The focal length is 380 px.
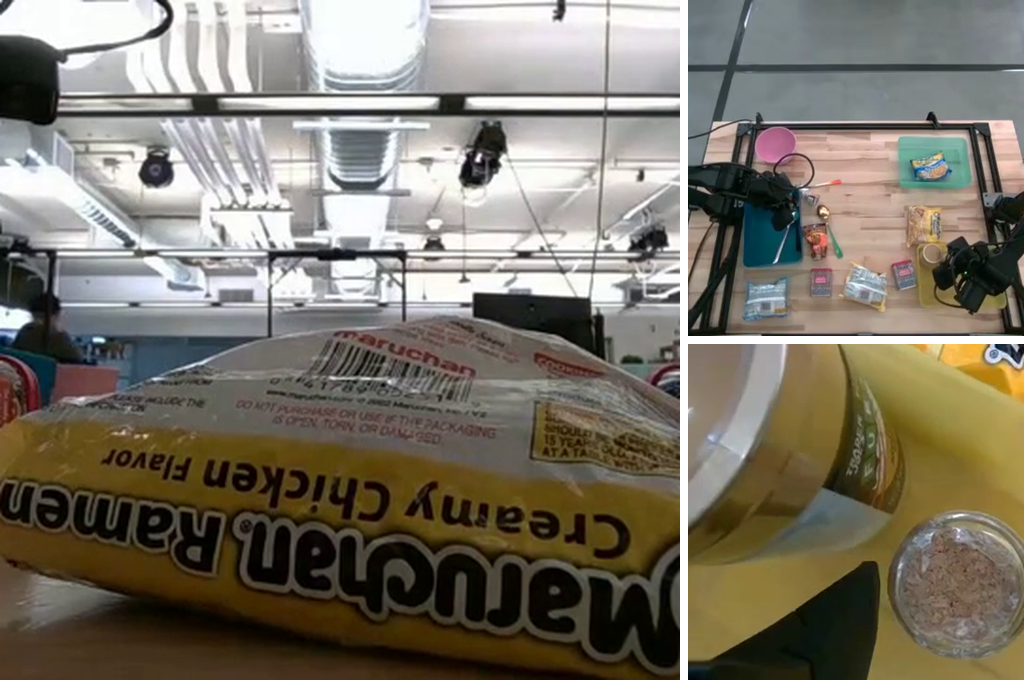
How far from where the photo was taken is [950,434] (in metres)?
0.152

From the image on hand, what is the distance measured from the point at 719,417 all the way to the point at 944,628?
0.069 m

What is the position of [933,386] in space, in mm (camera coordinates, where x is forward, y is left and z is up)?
(155, -32, 52)

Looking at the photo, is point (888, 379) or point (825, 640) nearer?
point (825, 640)

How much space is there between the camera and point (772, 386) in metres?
0.048

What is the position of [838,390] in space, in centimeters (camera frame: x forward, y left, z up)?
(6.5, 0.3, 2.0)

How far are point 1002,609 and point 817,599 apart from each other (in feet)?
0.145

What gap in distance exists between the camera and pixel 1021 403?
121 mm

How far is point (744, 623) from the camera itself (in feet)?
0.559

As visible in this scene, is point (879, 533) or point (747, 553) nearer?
point (747, 553)

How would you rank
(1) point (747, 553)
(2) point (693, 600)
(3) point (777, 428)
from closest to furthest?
(3) point (777, 428)
(1) point (747, 553)
(2) point (693, 600)

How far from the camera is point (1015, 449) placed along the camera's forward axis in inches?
5.69

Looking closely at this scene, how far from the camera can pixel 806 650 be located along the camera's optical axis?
0.062m

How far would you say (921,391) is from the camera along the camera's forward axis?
15.6cm

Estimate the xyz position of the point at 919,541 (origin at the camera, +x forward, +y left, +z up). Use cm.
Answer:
(9.5, -1.6, -0.7)

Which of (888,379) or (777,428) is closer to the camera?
(777,428)

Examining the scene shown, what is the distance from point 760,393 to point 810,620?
4.2cm

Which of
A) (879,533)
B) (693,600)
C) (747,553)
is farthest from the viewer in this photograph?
(693,600)

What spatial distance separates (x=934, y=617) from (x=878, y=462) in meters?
0.041

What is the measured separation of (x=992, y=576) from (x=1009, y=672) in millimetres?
72

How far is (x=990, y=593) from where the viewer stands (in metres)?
0.090

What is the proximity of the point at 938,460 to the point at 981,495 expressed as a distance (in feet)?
0.074

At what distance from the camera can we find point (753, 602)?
170mm
